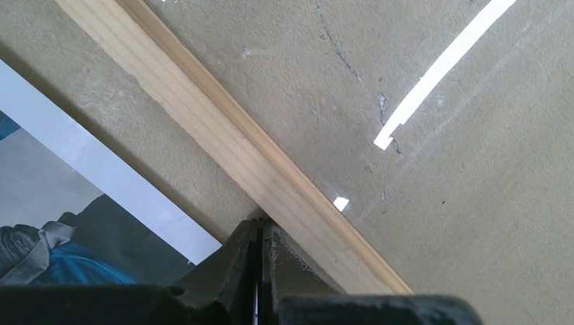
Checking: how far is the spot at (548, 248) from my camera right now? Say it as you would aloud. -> seventeen centimetres
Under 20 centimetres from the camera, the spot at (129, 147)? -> yes
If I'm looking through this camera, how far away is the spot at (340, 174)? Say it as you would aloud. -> fifteen centimetres
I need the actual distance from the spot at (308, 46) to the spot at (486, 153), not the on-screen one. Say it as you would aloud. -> ten centimetres
